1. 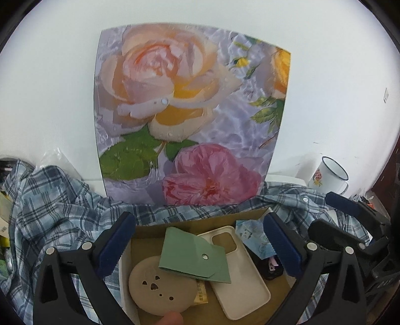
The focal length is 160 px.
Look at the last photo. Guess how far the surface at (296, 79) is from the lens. Relative to the camera, the surface at (296, 79) sits at a depth of 24.2cm.
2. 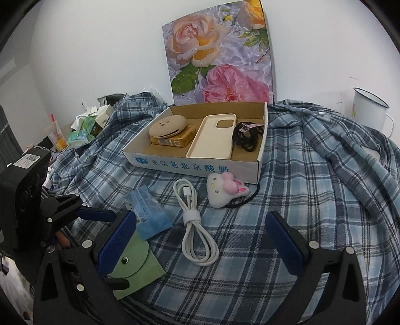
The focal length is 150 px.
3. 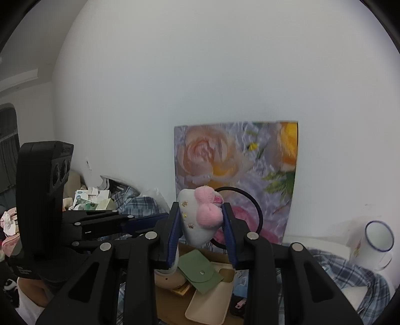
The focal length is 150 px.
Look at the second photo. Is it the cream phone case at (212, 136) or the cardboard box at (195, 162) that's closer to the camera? Checking the cream phone case at (212, 136) against the cardboard box at (195, 162), the one with less depth is the cardboard box.
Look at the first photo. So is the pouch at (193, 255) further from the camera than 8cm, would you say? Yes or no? Yes
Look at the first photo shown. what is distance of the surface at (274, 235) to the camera The surface at (274, 235) has a depth from the camera of 8.6cm.
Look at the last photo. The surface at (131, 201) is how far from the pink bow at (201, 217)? The surface at (131, 201) lies at a distance from the pink bow at (201, 217) of about 42.1cm.
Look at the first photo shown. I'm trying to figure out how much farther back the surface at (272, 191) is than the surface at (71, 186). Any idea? The depth of the surface at (272, 191) exceeds that of the surface at (71, 186) by 8.7cm.
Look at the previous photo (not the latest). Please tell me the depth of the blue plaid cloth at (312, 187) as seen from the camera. The z-distance from the camera to the blue plaid cloth at (312, 187) is 15.8cm.
